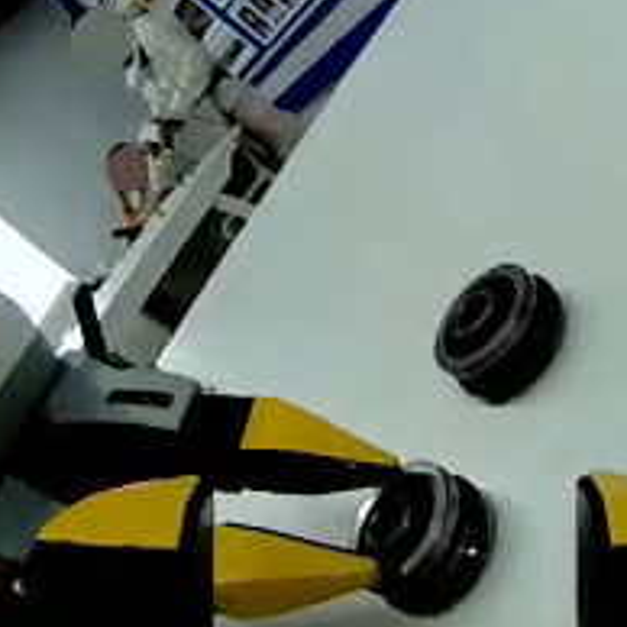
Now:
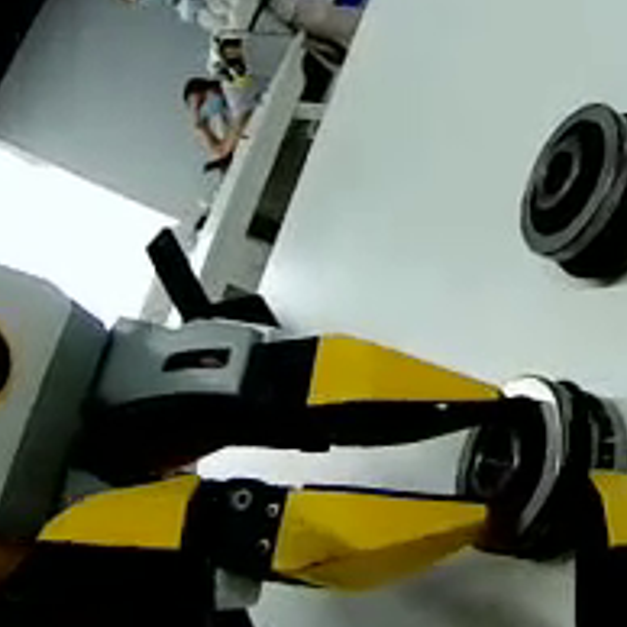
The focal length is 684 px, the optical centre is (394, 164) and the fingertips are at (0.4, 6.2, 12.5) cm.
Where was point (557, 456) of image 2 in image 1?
[439, 523]
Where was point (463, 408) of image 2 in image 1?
[369, 470]
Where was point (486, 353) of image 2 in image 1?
[390, 437]
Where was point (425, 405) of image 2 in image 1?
[338, 463]
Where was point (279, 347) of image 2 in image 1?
[217, 399]
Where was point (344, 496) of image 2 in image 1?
[253, 534]
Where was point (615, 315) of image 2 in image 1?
[498, 428]
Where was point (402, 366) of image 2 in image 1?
[323, 431]
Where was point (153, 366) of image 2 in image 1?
[97, 397]
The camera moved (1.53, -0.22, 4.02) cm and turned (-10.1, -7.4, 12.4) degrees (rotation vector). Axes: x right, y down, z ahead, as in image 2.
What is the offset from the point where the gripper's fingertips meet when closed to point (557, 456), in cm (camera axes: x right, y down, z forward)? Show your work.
Same point in image 1: (439, 523)
Lens distortion: too large to triangulate
Depth: about 12.4 cm
Right of the camera: about 3.2 cm
Down from the camera: about 5.8 cm
From the fingertips = (right, down, depth) - fingertips = (3.2, 5.8, 12.4) - (0.4, 6.2, 12.5) = (2.8, -0.4, -0.1) cm
Between the fingers? maybe
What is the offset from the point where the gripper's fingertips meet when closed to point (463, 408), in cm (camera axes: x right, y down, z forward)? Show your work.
Same point in image 1: (369, 470)
Lens distortion: too large to triangulate
Depth: about 14.5 cm
Right of the camera: about 1.6 cm
Down from the camera: about 5.5 cm
From the fingertips = (right, down, depth) - fingertips = (1.6, 5.5, 14.5) - (0.4, 6.2, 12.5) = (1.2, -0.7, 2.0) cm
Between the fingers? no
